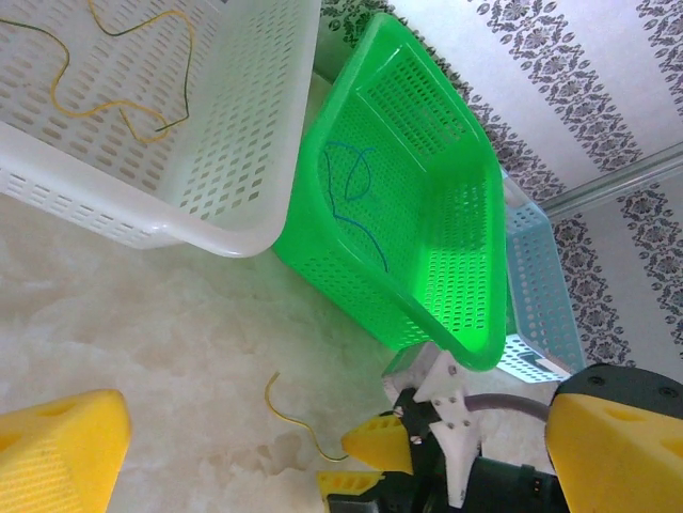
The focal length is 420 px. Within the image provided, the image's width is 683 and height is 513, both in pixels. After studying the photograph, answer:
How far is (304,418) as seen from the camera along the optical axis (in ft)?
1.07

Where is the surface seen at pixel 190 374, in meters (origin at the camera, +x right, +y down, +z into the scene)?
(-0.094, 0.075, 0.274)

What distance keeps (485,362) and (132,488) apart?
10.87 inches

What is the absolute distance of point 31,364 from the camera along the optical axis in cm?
21.7

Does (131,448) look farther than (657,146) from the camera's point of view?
No

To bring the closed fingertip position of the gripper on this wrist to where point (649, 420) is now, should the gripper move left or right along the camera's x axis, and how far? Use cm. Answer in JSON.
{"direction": "right", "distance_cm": 5.7}

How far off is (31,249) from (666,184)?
36.54 inches

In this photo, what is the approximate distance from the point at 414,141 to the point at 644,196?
49.1 centimetres

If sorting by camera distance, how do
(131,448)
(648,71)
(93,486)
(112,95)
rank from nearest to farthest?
(93,486), (131,448), (112,95), (648,71)

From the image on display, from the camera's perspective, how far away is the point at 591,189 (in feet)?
2.65

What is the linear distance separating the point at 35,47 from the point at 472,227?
44.7 centimetres

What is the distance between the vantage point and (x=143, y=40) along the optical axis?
33.1cm

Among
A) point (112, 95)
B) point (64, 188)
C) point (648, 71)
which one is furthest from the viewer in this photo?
point (648, 71)

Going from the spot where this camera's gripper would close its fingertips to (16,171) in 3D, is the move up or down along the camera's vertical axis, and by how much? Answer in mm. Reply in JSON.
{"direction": "up", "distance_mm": 66}

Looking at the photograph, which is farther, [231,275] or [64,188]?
[231,275]

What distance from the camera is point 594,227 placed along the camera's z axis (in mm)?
812

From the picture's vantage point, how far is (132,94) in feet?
1.01

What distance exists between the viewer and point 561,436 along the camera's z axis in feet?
0.29

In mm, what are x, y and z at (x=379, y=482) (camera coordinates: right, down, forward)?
(27, 134, 252)

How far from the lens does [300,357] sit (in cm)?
34.3

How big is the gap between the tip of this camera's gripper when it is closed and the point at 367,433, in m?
0.24

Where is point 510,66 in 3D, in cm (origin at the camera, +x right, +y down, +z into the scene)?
(24.2, -26.5, 57.2)

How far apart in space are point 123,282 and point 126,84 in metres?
0.15

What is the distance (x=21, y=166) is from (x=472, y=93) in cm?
59.6

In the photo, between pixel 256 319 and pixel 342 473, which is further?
pixel 256 319

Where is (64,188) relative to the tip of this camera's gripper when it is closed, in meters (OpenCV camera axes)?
(-0.104, -0.062, 0.065)

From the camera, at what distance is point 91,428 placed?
81mm
